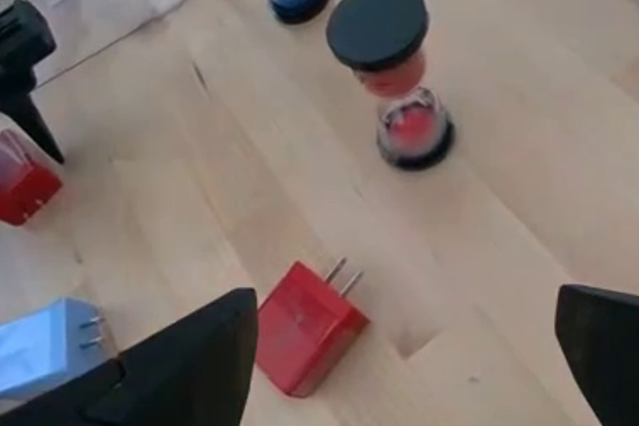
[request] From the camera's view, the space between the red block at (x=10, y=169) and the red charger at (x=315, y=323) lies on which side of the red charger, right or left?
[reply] Left
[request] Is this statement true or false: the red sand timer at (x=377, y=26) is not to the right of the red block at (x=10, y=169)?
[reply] False
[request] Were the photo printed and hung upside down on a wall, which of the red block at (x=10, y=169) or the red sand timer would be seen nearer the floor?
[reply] The red sand timer
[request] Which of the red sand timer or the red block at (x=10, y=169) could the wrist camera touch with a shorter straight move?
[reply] The red sand timer
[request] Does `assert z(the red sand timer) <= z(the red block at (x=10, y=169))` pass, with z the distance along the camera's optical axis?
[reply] Yes
